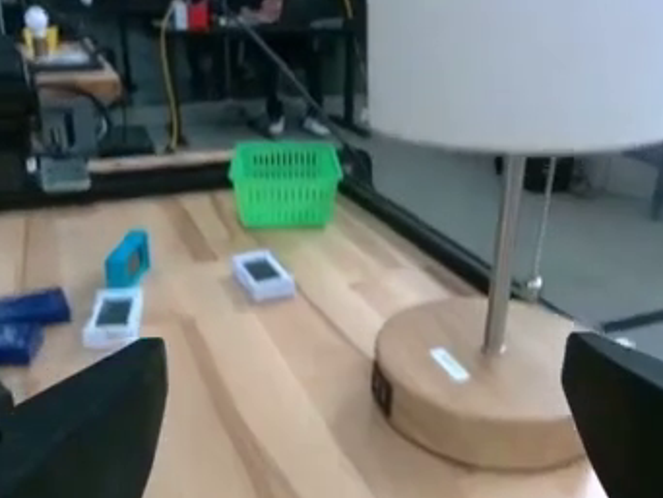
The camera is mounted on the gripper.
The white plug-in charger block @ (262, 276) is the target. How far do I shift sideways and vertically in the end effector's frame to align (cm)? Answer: 5.8 centimeters left, 13.4 centimeters down
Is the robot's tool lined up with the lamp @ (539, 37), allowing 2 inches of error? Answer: no
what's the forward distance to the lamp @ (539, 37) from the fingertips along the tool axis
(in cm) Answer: roughly 16.0 centimeters
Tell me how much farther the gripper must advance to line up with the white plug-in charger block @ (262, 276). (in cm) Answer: roughly 38.7 centimeters
